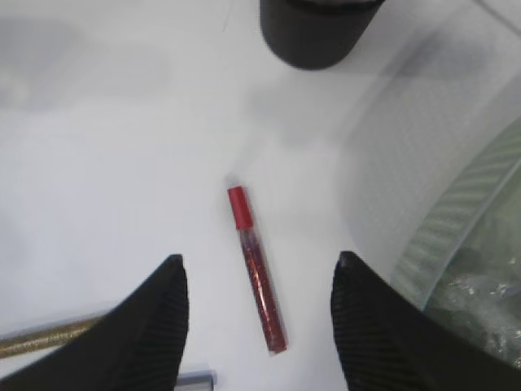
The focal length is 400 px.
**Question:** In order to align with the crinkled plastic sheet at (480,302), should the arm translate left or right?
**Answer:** right

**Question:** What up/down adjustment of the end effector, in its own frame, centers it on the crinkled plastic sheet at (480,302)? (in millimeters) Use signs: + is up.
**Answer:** -114

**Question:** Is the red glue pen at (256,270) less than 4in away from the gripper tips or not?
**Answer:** nope

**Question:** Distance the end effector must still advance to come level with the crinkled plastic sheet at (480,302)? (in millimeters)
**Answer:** 109

